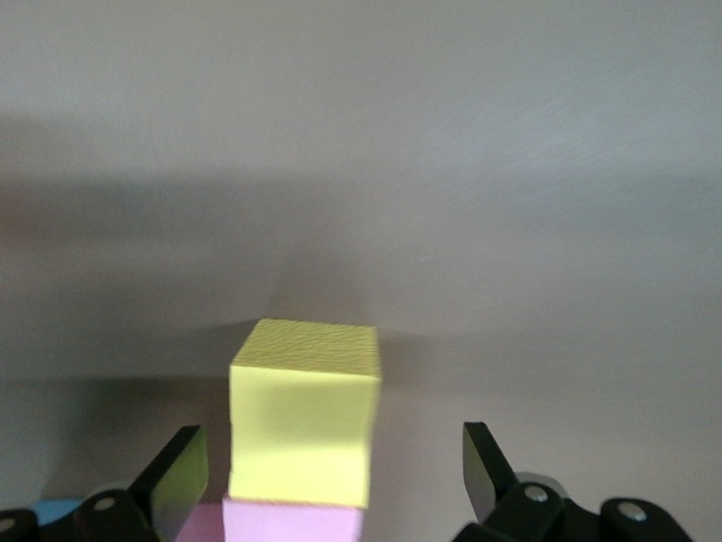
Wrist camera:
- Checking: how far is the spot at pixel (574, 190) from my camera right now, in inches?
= 8.7
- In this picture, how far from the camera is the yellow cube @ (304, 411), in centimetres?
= 18.0
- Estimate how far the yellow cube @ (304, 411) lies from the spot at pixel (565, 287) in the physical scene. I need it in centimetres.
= 15.1
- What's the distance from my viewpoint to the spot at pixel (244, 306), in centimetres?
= 23.1
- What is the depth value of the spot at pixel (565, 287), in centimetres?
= 23.2
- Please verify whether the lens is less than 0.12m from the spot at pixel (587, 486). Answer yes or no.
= No
